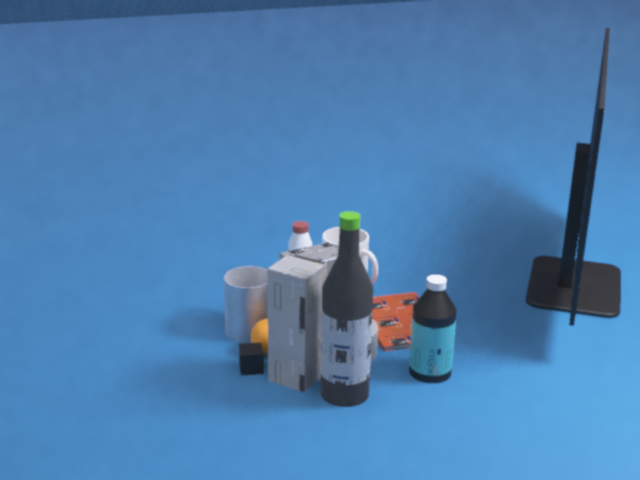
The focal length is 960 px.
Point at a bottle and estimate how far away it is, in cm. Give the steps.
Pixel: (432, 333)
Opposite edges: (429, 383), (437, 275)
Apparent size = √((437 - 429)² + (383 - 275)²) = 108 px
True size ≈ 17.6 cm
Depth = focal length × true size / apparent size = 960 × 17.6 / 108 = 156.4 cm
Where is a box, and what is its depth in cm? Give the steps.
Pixel: (295, 321)
Opposite edges: (290, 387), (298, 255)
Apparent size = √((298 - 290)² + (387 - 255)²) = 132 px
True size ≈ 21.1 cm
Depth = focal length × true size / apparent size = 960 × 21.1 / 132 = 153.5 cm
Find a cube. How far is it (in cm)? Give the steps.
Pixel: (251, 359)
Opposite edges: (250, 343), (252, 374)
Apparent size = √((252 - 250)² + (374 - 343)²) = 31 px
True size ≈ 5.0 cm
Depth = focal length × true size / apparent size = 960 × 5.0 / 31 = 154.8 cm
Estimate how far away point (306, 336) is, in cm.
145.7
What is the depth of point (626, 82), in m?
3.234
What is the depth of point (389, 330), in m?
1.657
